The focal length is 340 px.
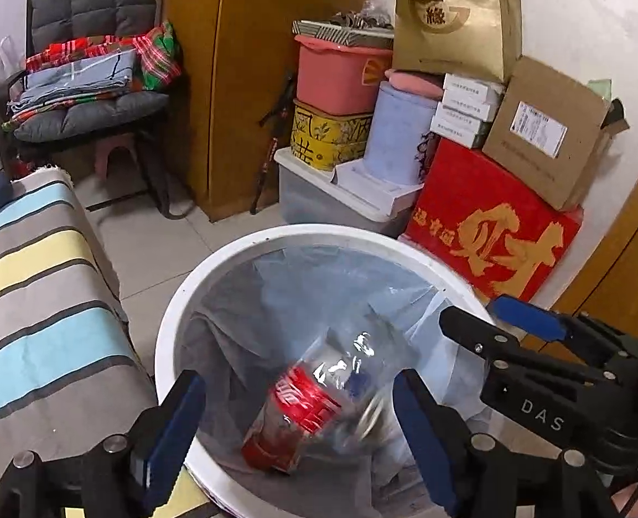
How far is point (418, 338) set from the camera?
0.279 m

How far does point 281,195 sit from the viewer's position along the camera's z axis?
107.5 centimetres

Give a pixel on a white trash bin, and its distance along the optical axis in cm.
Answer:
[172, 318], 18.8 cm

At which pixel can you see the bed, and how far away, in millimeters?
(29, 285), 185 millimeters

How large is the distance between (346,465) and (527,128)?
0.688m

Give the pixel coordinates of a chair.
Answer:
[93, 120]

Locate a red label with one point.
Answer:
[305, 407]

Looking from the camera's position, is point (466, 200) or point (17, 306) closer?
point (17, 306)

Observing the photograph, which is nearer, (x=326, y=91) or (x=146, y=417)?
(x=146, y=417)

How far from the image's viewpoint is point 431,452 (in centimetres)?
7.4

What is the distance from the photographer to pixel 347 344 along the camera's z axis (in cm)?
30.0

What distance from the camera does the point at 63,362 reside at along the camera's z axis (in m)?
0.153

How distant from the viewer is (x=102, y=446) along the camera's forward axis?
0.201 ft

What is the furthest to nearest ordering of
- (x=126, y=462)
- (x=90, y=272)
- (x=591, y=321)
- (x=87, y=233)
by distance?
(x=87, y=233)
(x=90, y=272)
(x=591, y=321)
(x=126, y=462)

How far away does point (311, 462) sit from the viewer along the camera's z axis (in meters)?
0.260

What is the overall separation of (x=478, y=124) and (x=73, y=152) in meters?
1.401

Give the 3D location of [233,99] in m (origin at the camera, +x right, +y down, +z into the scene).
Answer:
(-0.221, -0.429, 0.818)

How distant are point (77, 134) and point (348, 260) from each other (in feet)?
2.395

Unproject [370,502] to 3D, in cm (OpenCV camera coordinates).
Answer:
(4.2, 18.5, 21.0)

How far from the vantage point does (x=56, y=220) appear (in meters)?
0.240

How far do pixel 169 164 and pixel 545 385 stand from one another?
1.222 m
